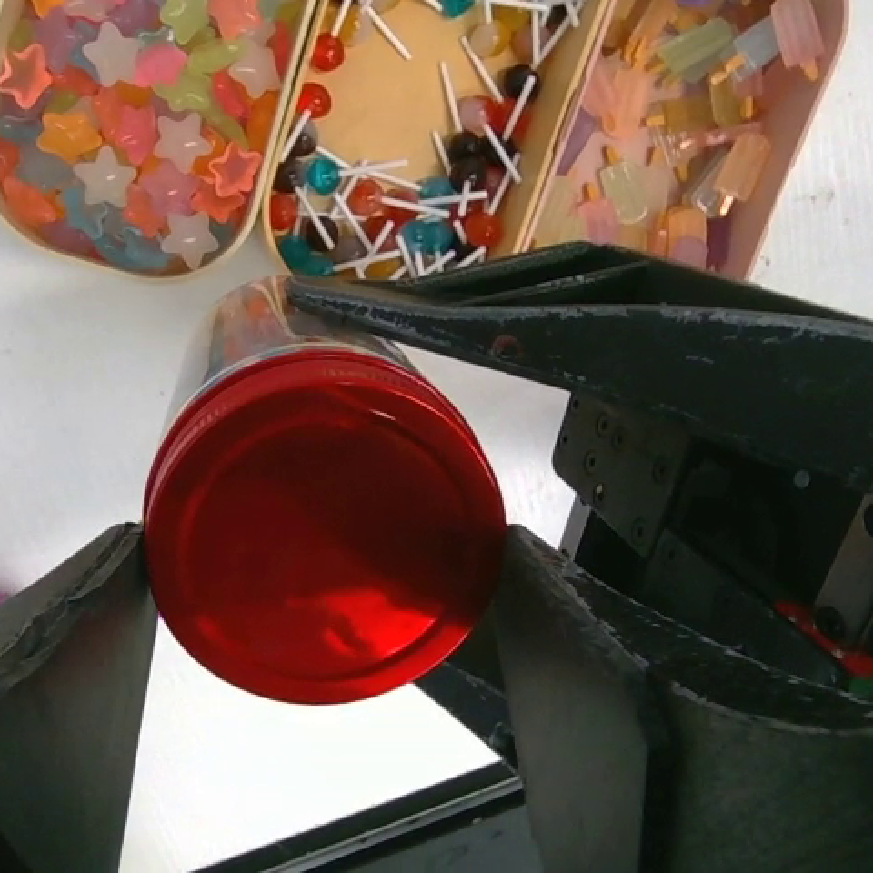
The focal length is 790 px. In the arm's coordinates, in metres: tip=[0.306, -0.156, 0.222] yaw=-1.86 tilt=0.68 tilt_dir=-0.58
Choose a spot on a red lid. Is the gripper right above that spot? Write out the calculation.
Red lid: pixel (322, 501)
Going straight down, the gripper lands at: (327, 542)
Offset right in the image ≈ -0.004 m
Offset up in the image ≈ 0.012 m
Image right, in the arm's axes = (cos(yaw), sin(yaw)) = (cos(-1.86), sin(-1.86)) = (-0.285, -0.958)
Image up, in the arm's axes = (-sin(yaw), cos(yaw)) = (0.958, -0.285)
Move = offset right × image right + offset up × image up = -0.004 × (-0.285, -0.958) + 0.012 × (0.958, -0.285) = (0.013, 0.000) m
Target = tip + move = (0.306, -0.156) + (0.013, 0.000) = (0.319, -0.156) m
Length of the move = √(0.013² + 0.000²) = 0.013 m
Lined up (within 0.02 m)? 0.013 < 0.02, so yes
